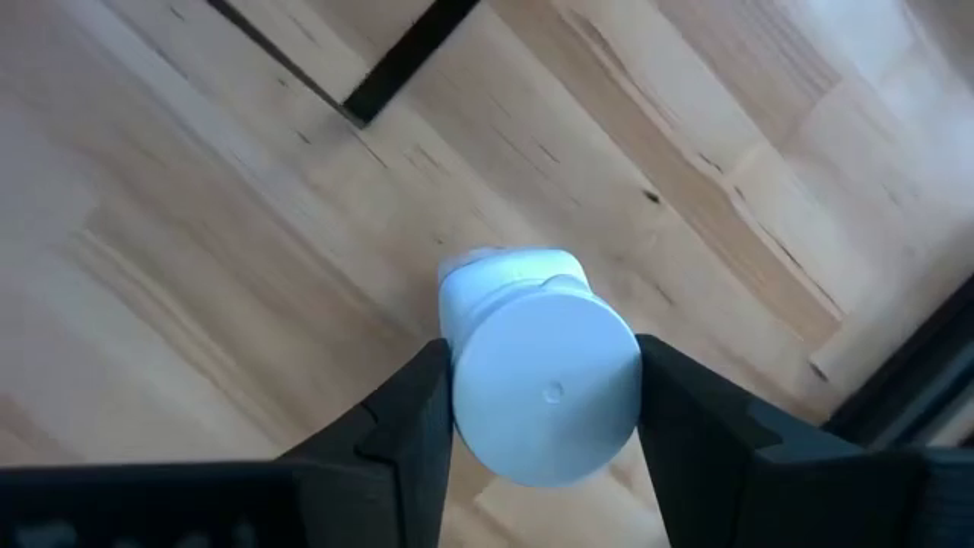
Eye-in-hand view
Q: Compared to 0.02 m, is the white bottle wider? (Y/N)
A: Y
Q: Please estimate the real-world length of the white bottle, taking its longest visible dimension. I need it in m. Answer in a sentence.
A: At its longest, the white bottle measures roughly 0.054 m.
